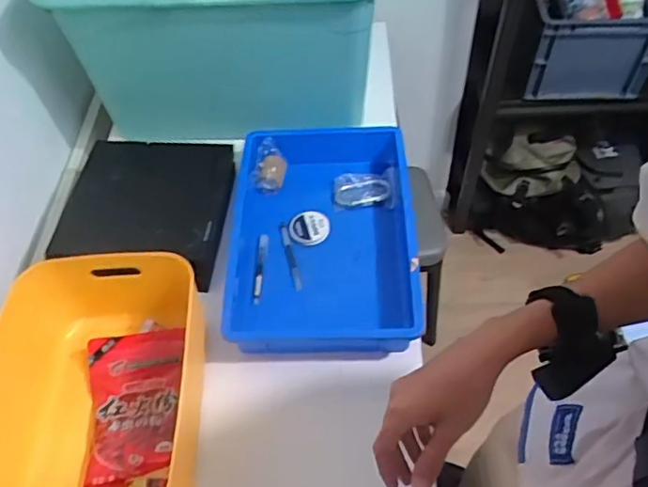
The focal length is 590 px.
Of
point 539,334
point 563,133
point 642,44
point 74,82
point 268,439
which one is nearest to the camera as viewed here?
point 539,334

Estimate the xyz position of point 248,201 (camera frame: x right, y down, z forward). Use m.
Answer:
(-0.136, -0.075, 1.050)

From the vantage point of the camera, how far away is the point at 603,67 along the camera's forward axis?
1.404 metres

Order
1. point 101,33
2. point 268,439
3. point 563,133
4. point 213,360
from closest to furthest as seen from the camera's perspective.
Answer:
point 268,439, point 213,360, point 101,33, point 563,133

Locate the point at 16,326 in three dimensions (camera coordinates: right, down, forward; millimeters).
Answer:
(-453, 122, 863)

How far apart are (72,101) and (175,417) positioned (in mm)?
730

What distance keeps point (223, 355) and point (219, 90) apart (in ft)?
1.862

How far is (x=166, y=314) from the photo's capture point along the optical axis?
0.933 meters

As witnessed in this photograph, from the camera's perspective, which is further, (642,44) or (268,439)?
(642,44)

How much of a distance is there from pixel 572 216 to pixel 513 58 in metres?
0.560

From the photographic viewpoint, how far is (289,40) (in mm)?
1000

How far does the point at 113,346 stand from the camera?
2.869 feet

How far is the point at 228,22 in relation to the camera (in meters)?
0.949

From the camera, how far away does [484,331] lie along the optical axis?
49.5 cm

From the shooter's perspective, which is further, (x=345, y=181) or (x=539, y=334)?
(x=345, y=181)

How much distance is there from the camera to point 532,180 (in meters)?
1.650

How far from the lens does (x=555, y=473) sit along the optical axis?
0.576 metres

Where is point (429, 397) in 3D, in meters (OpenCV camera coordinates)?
(0.087, 0.126, 0.480)

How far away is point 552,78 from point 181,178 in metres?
0.945

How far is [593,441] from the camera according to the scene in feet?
1.752

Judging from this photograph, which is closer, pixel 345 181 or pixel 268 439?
pixel 268 439

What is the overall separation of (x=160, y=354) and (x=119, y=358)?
60 millimetres

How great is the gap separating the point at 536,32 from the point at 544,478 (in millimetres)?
1148
